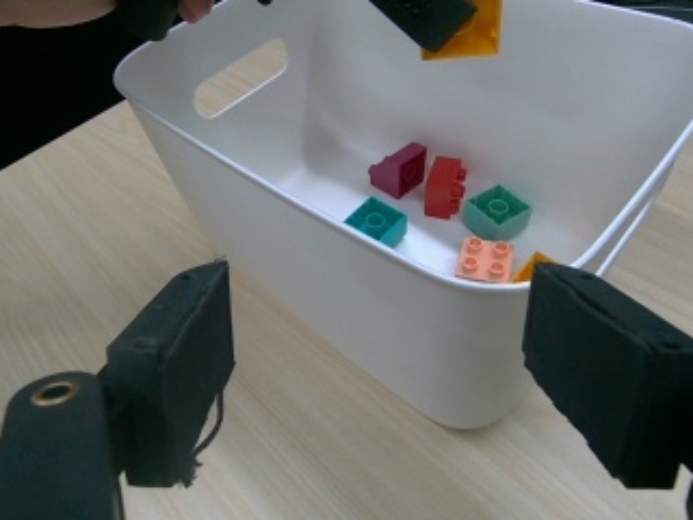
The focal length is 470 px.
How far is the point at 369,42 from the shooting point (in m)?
0.34

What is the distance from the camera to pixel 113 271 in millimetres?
360

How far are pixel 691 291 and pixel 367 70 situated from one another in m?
0.26

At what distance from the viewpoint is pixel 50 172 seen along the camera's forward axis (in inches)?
17.84

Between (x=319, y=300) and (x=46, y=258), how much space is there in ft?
0.90

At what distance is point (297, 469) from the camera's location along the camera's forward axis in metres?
0.25

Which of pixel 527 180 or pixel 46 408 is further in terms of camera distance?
pixel 527 180

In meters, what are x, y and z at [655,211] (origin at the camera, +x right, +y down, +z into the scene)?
(0.217, -0.034, 0.333)

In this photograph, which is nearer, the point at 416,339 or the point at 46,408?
the point at 46,408

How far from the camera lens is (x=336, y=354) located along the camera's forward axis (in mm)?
293

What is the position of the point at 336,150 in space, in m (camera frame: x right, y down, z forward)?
(-0.008, -0.093, 0.401)

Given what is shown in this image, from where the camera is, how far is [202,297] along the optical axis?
0.08 metres

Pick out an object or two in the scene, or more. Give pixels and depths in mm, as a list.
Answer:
- green brick [497,209]: 325 mm
- maroon brick [399,170]: 339 mm
- red brick [442,187]: 323 mm

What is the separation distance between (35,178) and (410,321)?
0.44m

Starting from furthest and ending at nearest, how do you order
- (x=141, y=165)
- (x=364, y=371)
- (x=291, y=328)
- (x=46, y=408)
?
(x=141, y=165) → (x=291, y=328) → (x=364, y=371) → (x=46, y=408)

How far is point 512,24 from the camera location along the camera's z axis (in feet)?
0.86

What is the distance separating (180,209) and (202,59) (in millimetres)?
141

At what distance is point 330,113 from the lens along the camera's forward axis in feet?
1.27
